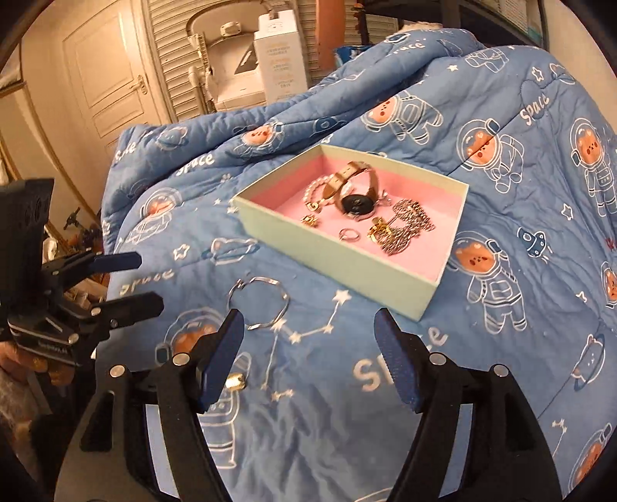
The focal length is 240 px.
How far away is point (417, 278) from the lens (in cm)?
13.4

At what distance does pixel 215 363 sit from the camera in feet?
0.24

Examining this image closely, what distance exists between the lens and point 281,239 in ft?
0.69

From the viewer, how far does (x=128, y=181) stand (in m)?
0.31

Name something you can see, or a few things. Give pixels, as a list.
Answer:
- bangle [259, 305]

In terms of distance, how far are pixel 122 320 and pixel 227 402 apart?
0.09 m

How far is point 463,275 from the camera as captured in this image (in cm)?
17.9

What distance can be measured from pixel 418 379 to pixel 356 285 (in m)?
0.12

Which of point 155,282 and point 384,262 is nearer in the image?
point 384,262

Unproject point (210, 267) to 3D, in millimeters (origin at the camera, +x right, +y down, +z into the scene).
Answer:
(-98, 19, 225)

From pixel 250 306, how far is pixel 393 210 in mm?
185

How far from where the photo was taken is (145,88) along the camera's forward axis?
4.190 ft

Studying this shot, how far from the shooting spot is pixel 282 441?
11.4cm

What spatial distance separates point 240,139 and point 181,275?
243 millimetres

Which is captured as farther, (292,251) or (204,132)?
(204,132)

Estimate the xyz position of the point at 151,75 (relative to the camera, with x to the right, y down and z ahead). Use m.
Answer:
(-1.286, -1.425, 1.223)

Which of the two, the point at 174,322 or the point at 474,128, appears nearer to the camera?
the point at 174,322

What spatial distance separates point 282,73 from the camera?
481 mm
